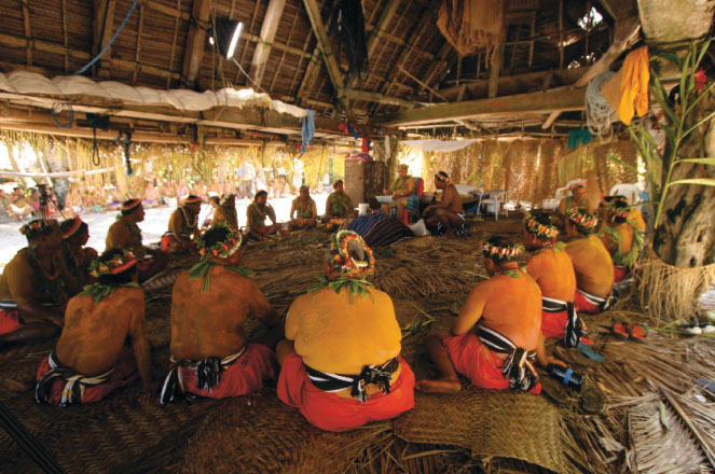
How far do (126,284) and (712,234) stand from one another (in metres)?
5.31

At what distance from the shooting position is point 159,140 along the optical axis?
20.1ft

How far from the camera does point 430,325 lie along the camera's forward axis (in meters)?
3.19

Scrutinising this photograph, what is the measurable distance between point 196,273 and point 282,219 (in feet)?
31.4

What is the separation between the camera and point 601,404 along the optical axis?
2.05m

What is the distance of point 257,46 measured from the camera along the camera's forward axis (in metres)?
5.83

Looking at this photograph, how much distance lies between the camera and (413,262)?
4727 millimetres

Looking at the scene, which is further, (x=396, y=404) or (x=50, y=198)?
(x=50, y=198)

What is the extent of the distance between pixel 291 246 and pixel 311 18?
4.35 metres

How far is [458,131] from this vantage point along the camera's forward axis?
1039cm

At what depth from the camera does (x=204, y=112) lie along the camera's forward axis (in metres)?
5.71

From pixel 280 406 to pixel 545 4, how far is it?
8617mm

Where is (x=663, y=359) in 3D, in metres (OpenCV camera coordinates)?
(2.59, 1.04, 2.59)

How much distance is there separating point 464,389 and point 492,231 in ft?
18.3

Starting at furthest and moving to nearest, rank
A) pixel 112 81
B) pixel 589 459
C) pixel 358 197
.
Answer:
pixel 358 197
pixel 112 81
pixel 589 459

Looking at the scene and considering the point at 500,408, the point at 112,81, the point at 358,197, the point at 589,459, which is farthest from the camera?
the point at 358,197

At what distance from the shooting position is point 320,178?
10328 mm

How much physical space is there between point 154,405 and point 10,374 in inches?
57.1

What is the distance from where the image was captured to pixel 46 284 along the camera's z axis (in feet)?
9.98

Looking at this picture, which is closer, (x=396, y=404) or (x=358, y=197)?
(x=396, y=404)

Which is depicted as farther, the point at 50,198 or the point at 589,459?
the point at 50,198

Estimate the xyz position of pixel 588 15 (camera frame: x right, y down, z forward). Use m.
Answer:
(4.60, -4.42, 6.11)

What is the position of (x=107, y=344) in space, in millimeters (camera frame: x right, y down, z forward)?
(-1673, 718, 2049)
